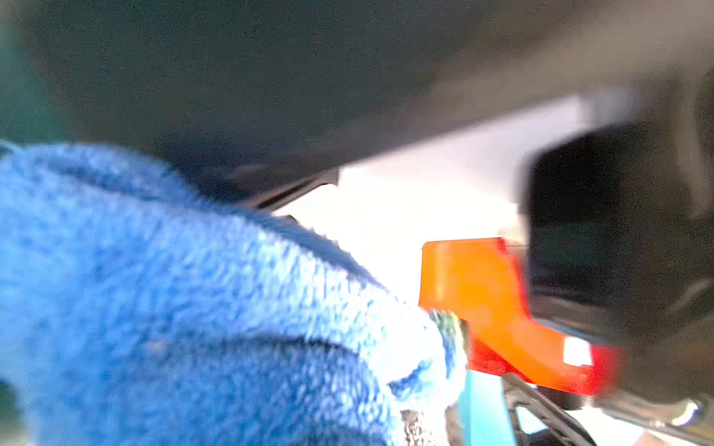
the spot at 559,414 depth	22.5 centimeters.
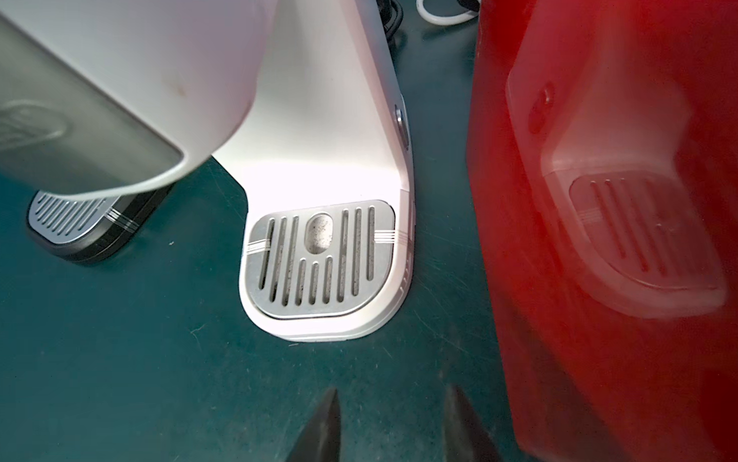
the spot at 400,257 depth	21.0 centimeters.
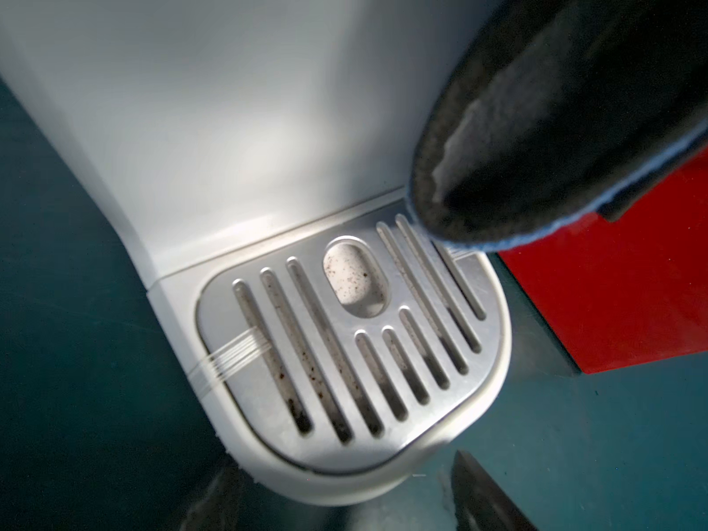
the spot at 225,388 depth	7.7 centimeters.
